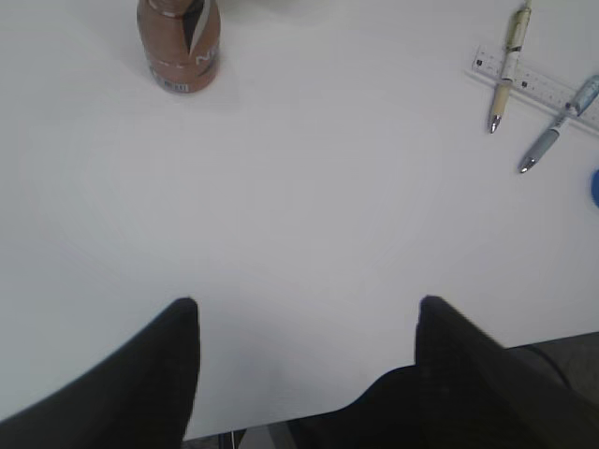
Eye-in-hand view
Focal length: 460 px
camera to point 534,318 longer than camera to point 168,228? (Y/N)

Y

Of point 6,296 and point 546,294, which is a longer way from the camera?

Point 546,294

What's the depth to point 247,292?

15.0 inches

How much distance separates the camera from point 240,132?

15.8 inches

